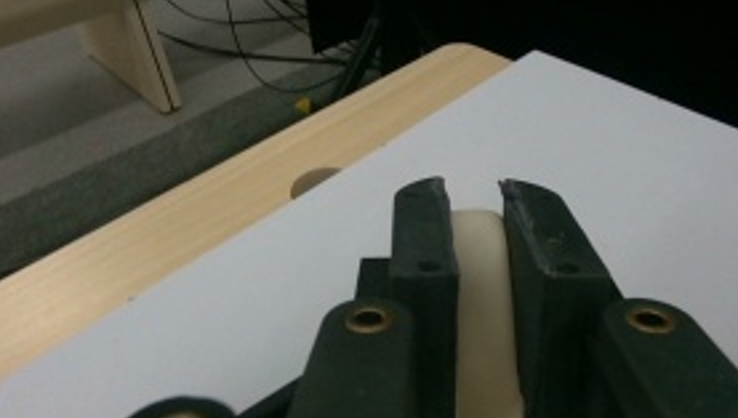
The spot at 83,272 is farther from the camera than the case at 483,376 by 0.309 metres.
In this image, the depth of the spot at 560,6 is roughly 1.080 metres.
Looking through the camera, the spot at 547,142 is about 0.425 metres away.
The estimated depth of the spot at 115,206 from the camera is 1.454 metres.
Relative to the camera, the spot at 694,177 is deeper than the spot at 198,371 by 0.072 metres.
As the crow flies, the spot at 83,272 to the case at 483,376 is 0.370 metres.
